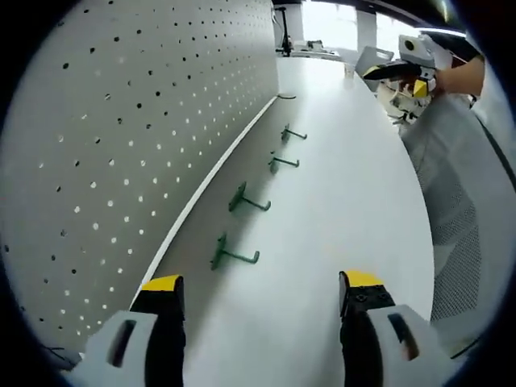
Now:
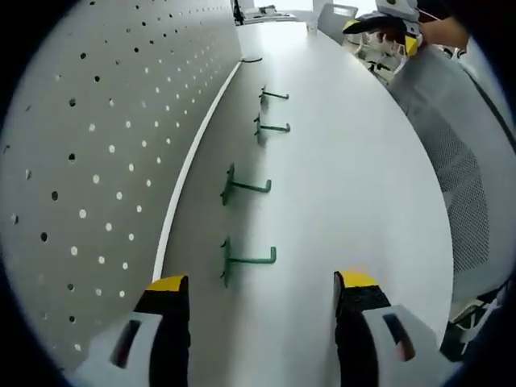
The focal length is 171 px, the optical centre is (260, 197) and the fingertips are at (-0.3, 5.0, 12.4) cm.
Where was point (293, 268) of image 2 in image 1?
[269, 271]
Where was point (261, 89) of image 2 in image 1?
[284, 126]
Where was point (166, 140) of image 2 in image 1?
[187, 164]
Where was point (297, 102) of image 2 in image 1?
[315, 142]
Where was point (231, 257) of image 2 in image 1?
[224, 250]
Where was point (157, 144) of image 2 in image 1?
[179, 167]
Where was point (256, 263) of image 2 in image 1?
[242, 259]
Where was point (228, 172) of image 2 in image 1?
[239, 188]
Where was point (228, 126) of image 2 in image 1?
[249, 154]
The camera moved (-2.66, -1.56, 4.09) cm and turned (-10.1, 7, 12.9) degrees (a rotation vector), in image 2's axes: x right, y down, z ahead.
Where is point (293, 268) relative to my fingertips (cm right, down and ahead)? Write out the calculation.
Match in image 1: (269, 271)
Lens distortion: small
Corrected for the turn = (269, 271) rotated by (10.1, -7, -12.9) degrees = (260, 236)
Shift in x = 260 - 293 = -33 px
Pixels from centre = 260 - 260 = 0 px
Depth = (focal length * move right - pixels from centre * move ahead) / shift = (171 * (-2.66) - 0 * 4.09) / (-33) = (-454.86 - 0) / (-33) = -454.86 / (-33) = 13.8 cm
Right of the camera ≈ 2.9 cm
Down from the camera ≈ 6.3 cm
From the fingertips = (right, down, depth) - fingertips = (2.9, 6.3, 13.8) - (-0.3, 5.0, 12.4) = (3.2, 1.3, 1.4) cm
Between the fingers? maybe
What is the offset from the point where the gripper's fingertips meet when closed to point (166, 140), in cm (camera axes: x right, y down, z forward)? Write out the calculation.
Match in image 1: (187, 164)
Lens distortion: too large to triangulate
Estimated depth ≈ 15.3 cm
Right of the camera ≈ -9.8 cm
Down from the camera ≈ -5.9 cm
From the fingertips = (right, down, depth) - fingertips = (-9.8, -5.9, 15.3) - (-0.3, 5.0, 12.4) = (-9.5, -10.9, 2.9) cm
Between the fingers? no
